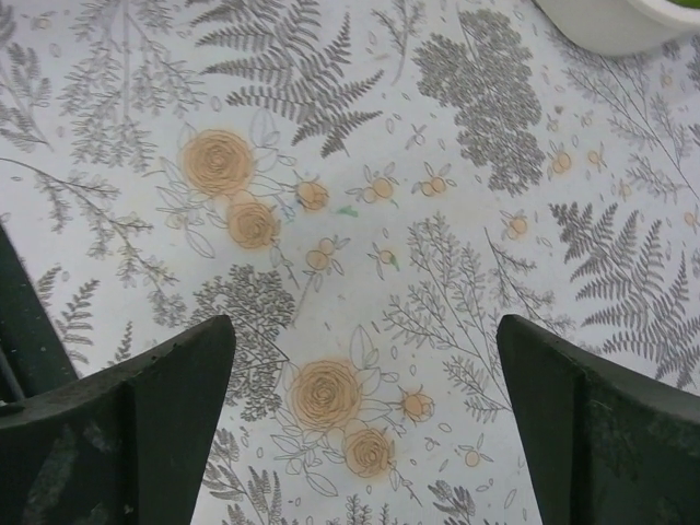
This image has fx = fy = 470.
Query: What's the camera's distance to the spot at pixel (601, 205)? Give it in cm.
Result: 32.1
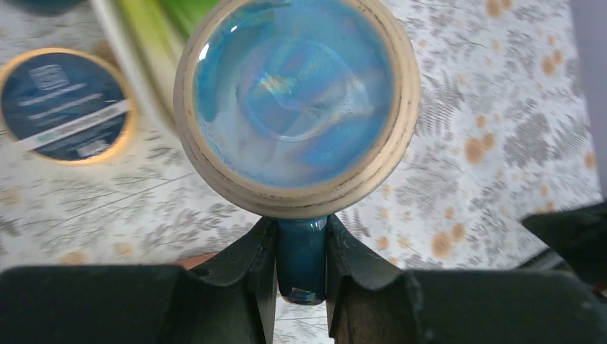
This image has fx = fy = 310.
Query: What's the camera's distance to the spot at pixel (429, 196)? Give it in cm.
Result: 48.4
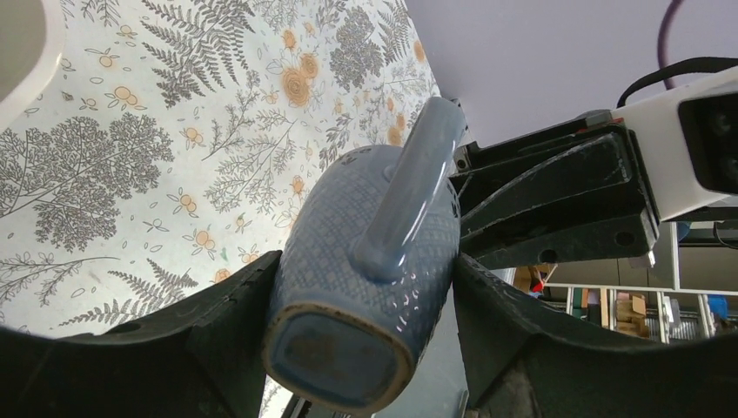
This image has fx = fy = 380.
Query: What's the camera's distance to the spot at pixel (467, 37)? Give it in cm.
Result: 75.7
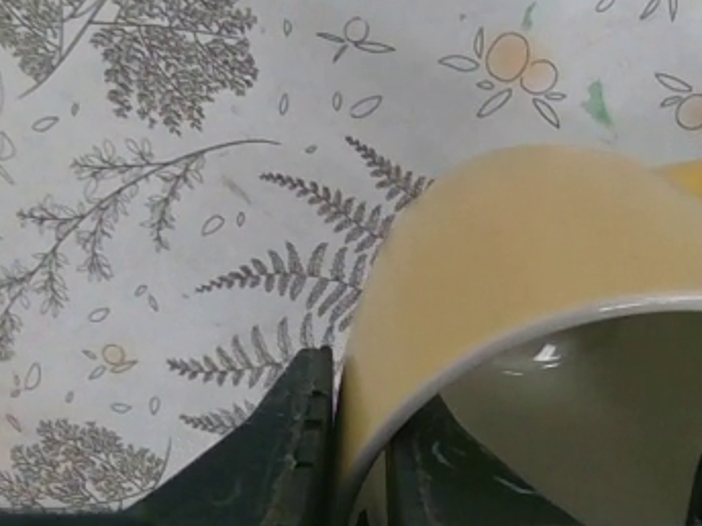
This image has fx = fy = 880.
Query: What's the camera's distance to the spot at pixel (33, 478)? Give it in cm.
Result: 31.1
